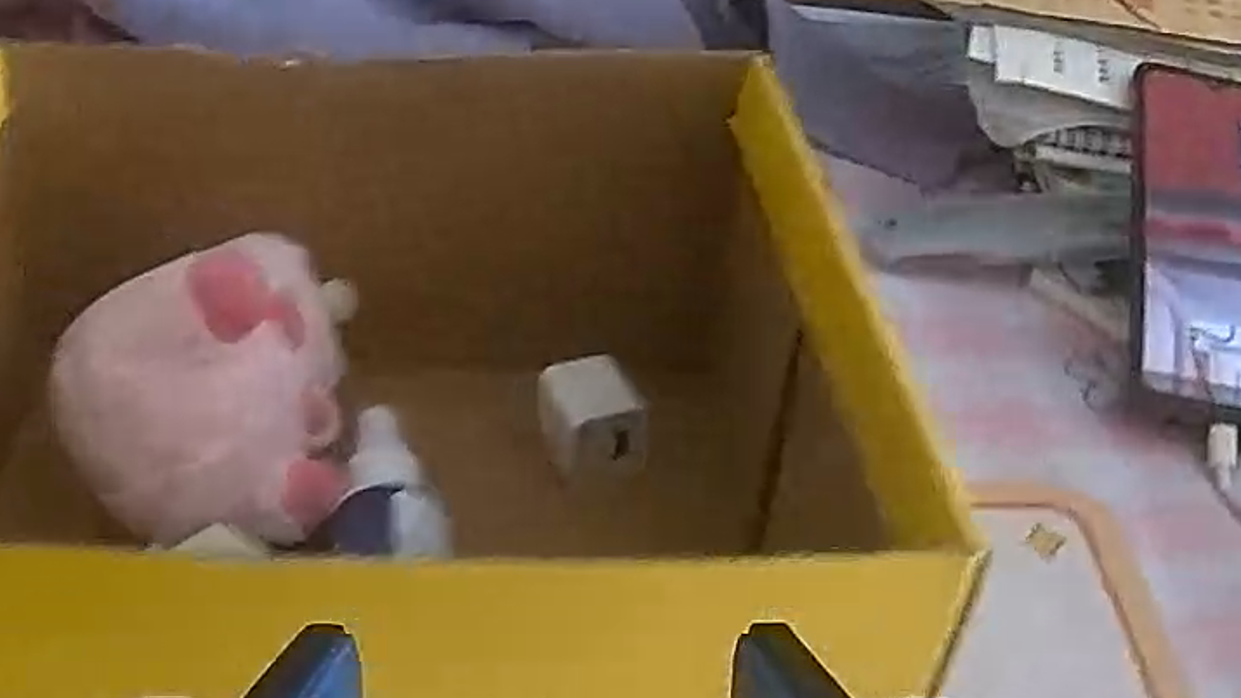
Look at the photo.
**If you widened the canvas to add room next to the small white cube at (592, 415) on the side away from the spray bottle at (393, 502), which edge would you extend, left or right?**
Right

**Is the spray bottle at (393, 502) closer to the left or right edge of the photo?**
Left

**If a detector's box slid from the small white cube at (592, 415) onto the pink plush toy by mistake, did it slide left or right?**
Left

